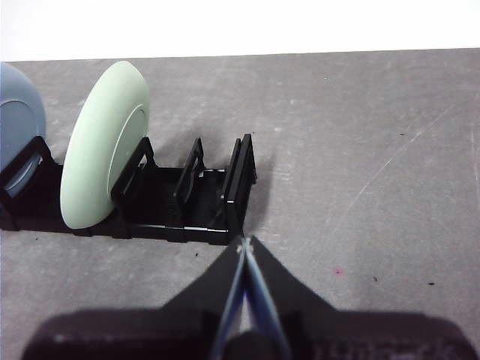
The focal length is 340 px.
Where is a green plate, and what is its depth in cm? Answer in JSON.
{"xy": [101, 146], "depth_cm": 31.5}
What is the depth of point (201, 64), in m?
0.75
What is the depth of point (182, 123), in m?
0.59
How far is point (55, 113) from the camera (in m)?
0.66
